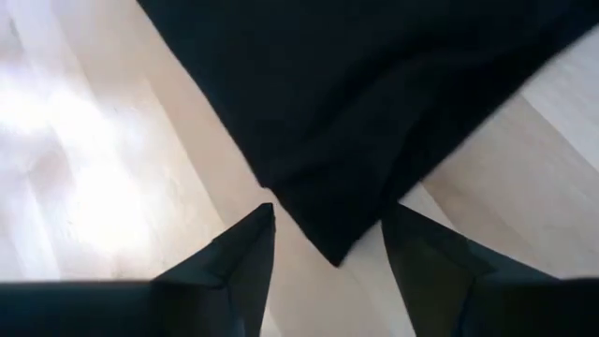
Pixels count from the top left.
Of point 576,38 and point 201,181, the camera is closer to point 576,38.
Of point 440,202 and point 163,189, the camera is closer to point 440,202.
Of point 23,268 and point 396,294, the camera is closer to point 396,294.
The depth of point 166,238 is 174 millimeters.
